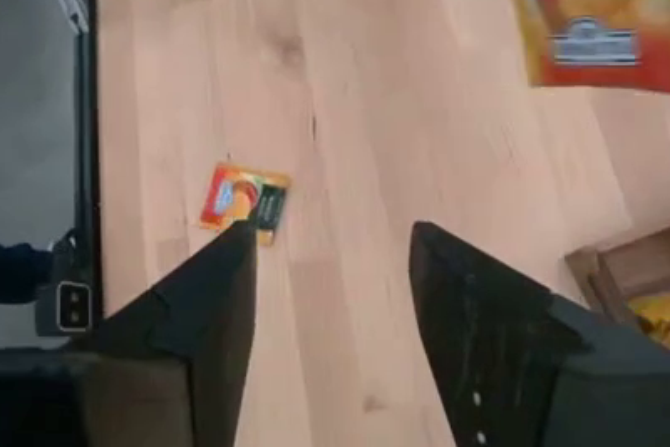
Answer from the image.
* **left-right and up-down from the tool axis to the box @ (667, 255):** 28 cm to the right and 15 cm down
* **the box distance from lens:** 41 cm
